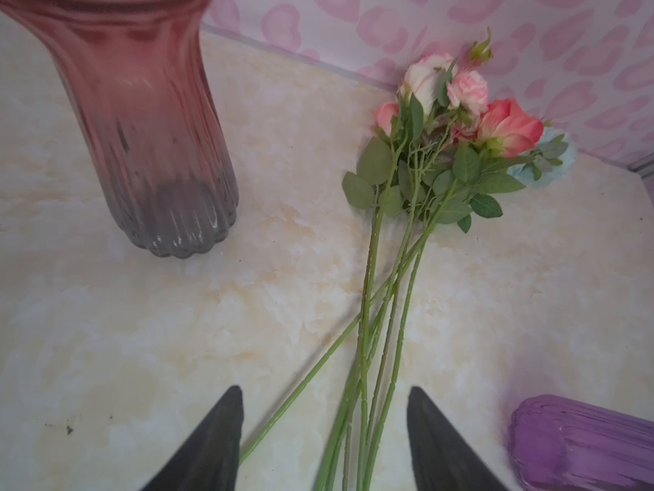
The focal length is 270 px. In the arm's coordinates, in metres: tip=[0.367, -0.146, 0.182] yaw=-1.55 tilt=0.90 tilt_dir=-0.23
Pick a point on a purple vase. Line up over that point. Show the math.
Purple vase: at (579, 445)
Going straight down, the gripper lands at: (261, 383)
Error right in the picture ≈ 0.269 m
Error up in the picture ≈ -0.048 m
Picture right, in the arm's axes = (cos(yaw), sin(yaw)) = (cos(-1.55), sin(-1.55)) = (0.021, -1.000)
Picture up, in the arm's axes = (-sin(yaw), cos(yaw)) = (1.000, 0.021)
Move = error right × picture right + error up × picture up = 0.269 × (0.021, -1.000) + (-0.048) × (1.000, 0.021) = (-0.042, -0.270) m
New position = tip + move = (0.367, -0.146) + (-0.042, -0.270) = (0.325, -0.416) m
Length of the move = √((-0.042)² + (-0.270)²) = 0.273 m
Lined up already (within 0.02 m)? 0.273 ≥ 0.02, so no
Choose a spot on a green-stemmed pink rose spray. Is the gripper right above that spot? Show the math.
Green-stemmed pink rose spray: at (453, 149)
Going straight down, the gripper lands at: (261, 383)
Error right in the picture ≈ 0.219 m
Error up in the picture ≈ 0.257 m
Picture right, in the arm's axes = (cos(yaw), sin(yaw)) = (cos(-1.55), sin(-1.55)) = (0.021, -1.000)
Picture up, in the arm's axes = (-sin(yaw), cos(yaw)) = (1.000, 0.021)
Move = error right × picture right + error up × picture up = 0.219 × (0.021, -1.000) + 0.257 × (1.000, 0.021) = (0.262, -0.214) m
New position = tip + move = (0.367, -0.146) + (0.262, -0.214) = (0.629, -0.360) m
Length of the move = √(0.262² + (-0.214)²) = 0.338 m
Lined up (within 0.02 m)? 0.338 ≥ 0.02, so no
